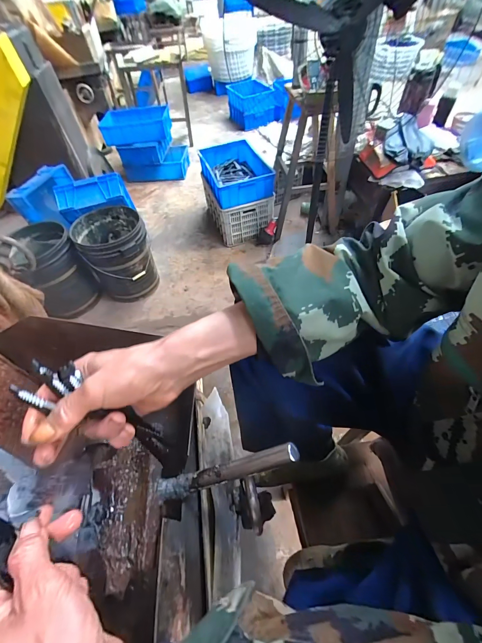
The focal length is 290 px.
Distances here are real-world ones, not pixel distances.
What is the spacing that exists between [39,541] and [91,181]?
1849mm

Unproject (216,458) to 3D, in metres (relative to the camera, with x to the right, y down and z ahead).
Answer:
(-0.044, 0.241, 0.512)

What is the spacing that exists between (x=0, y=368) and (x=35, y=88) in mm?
2377

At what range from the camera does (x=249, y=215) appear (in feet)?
6.162

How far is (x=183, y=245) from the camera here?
214.0 centimetres

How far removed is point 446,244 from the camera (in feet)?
0.784

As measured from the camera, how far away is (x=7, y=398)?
0.444 meters

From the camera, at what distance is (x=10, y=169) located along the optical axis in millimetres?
2137

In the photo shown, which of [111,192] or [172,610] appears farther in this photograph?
[111,192]

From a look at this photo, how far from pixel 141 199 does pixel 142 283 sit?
1246 mm

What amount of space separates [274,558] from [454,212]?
1.150 m

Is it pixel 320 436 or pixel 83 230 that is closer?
pixel 320 436

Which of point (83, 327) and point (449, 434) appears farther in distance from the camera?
point (83, 327)

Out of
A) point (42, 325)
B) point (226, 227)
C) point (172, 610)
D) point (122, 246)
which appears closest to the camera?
point (172, 610)

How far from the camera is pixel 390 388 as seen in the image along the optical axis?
0.359 metres

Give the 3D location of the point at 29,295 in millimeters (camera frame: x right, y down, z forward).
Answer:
(-435, -54, 597)

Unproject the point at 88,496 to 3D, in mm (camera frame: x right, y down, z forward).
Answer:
(-179, 205, 340)

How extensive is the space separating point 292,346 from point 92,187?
174.6 centimetres

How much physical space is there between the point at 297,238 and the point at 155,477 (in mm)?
1965

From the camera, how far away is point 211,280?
1860 mm

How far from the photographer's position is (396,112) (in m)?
1.878

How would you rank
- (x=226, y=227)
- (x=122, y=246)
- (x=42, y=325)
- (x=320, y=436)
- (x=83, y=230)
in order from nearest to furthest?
(x=42, y=325)
(x=320, y=436)
(x=122, y=246)
(x=83, y=230)
(x=226, y=227)

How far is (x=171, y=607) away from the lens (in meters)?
0.282
